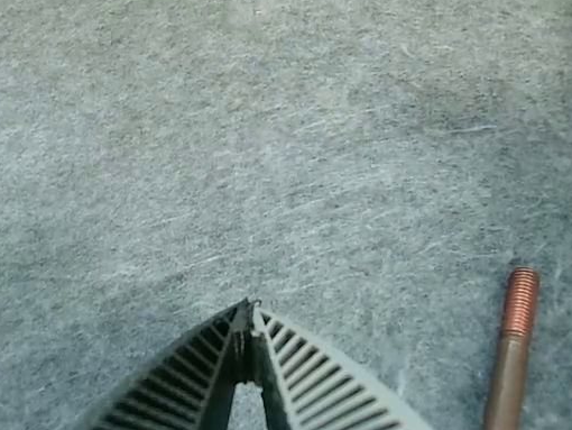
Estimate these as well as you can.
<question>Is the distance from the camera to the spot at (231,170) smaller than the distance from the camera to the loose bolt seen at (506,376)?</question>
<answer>No.</answer>
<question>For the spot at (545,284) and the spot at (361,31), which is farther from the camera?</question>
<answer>spot at (361,31)</answer>
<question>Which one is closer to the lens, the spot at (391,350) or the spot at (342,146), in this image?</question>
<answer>spot at (391,350)</answer>
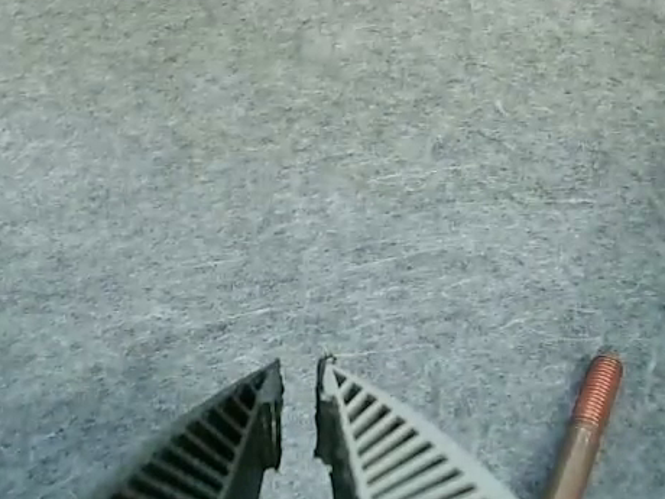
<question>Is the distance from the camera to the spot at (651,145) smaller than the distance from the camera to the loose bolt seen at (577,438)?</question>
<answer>No.</answer>
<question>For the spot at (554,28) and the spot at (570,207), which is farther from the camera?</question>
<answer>spot at (554,28)</answer>
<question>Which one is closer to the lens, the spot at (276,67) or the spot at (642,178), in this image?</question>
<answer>spot at (642,178)</answer>
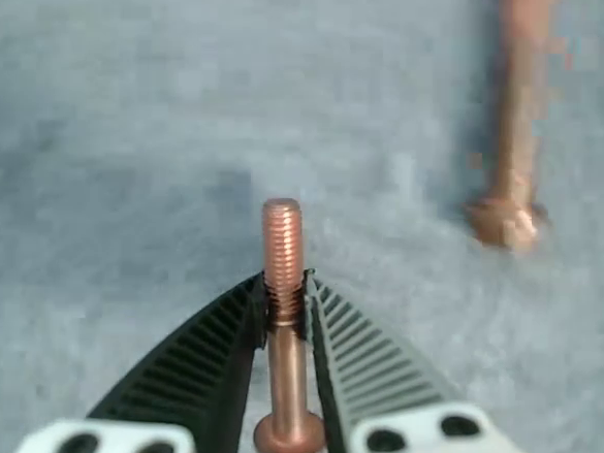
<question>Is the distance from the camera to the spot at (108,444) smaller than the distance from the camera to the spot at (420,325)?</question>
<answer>Yes.</answer>
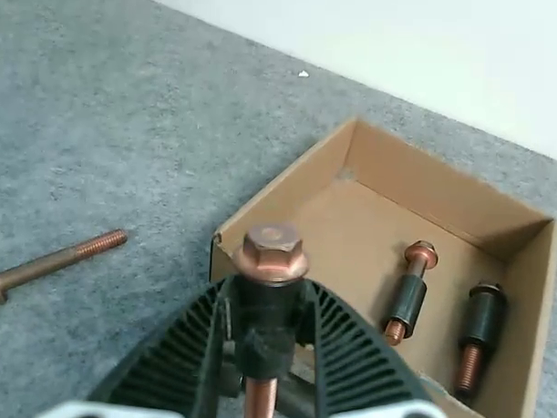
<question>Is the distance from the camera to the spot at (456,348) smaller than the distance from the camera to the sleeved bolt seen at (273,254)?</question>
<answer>No.</answer>
